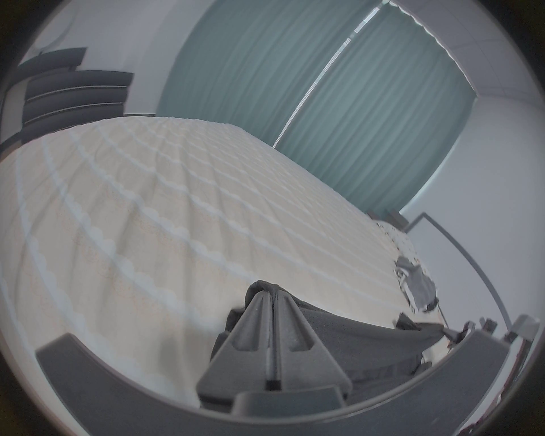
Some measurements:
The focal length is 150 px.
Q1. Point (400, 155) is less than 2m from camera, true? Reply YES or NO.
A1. YES

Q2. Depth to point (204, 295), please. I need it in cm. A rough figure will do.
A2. ~14cm

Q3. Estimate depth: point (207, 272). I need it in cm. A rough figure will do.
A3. ~16cm

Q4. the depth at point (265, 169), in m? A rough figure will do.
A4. ~0.57m

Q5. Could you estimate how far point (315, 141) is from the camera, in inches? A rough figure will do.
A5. ~52in

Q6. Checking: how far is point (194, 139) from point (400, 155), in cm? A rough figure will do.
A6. ~190cm

